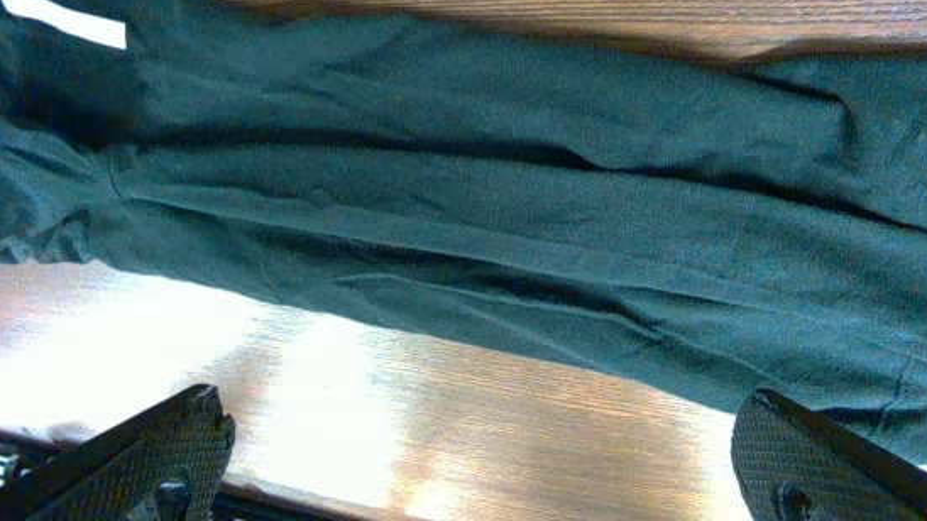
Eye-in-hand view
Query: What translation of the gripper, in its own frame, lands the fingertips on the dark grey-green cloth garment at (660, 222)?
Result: 8.2 centimeters to the right, 3.7 centimeters down and 15.8 centimeters forward
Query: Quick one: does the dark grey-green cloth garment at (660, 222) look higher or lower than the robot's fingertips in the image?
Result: higher
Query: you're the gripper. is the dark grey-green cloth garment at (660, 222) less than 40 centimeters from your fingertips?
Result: yep
